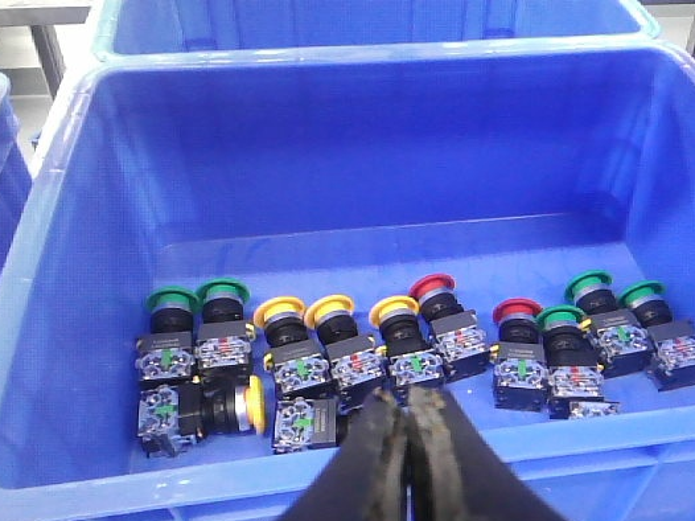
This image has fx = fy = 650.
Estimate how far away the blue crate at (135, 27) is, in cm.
48.7
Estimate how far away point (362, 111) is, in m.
0.48
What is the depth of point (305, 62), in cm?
45.0
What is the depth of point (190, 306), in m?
0.47
